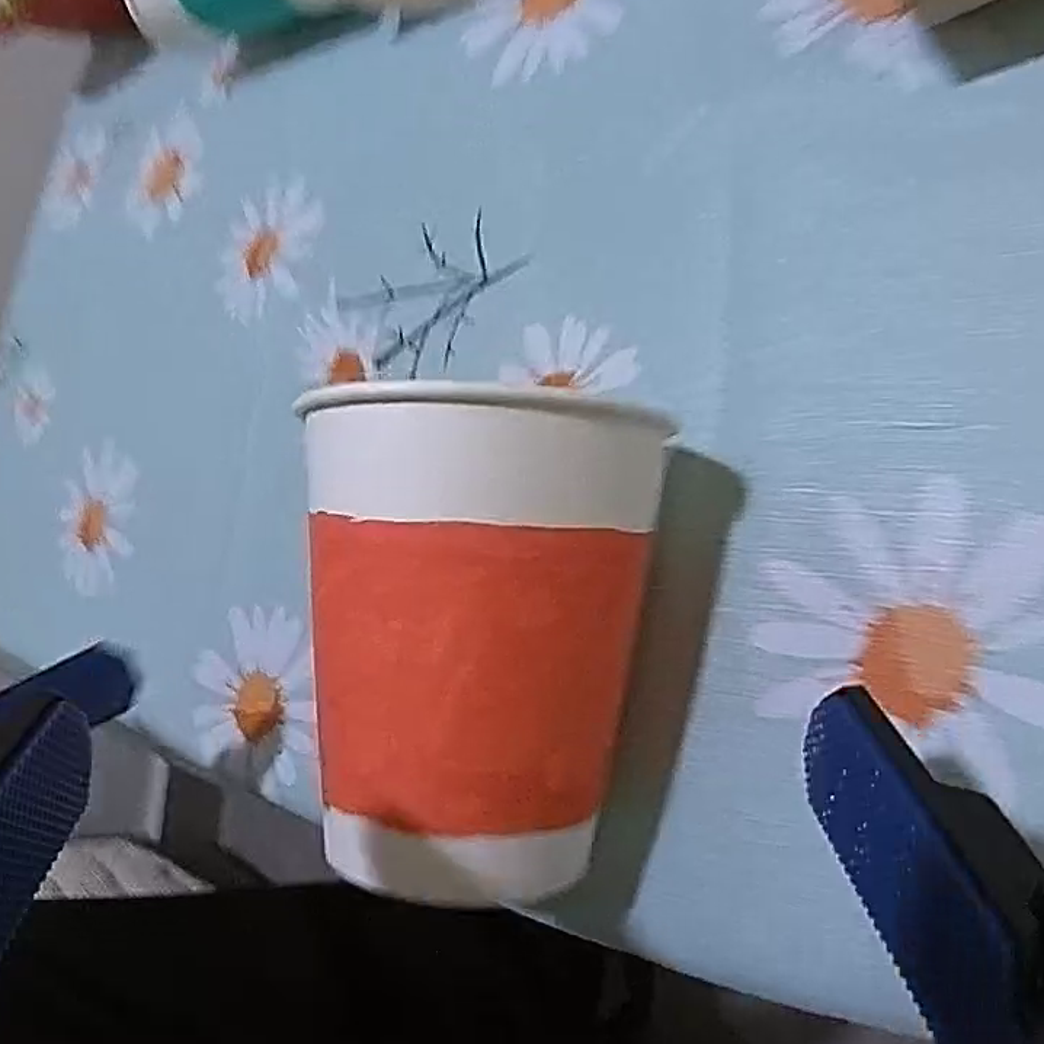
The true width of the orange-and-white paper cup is 5.9 centimetres.
